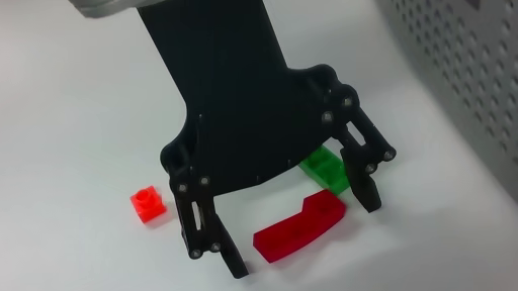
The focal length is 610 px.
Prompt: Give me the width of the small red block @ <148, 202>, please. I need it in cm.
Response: 1.6 cm

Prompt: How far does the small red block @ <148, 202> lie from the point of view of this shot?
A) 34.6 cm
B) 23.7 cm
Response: A

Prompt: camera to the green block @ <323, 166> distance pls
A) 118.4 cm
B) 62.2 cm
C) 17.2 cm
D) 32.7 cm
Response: D

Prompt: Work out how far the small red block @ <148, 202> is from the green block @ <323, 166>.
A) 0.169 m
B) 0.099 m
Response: B

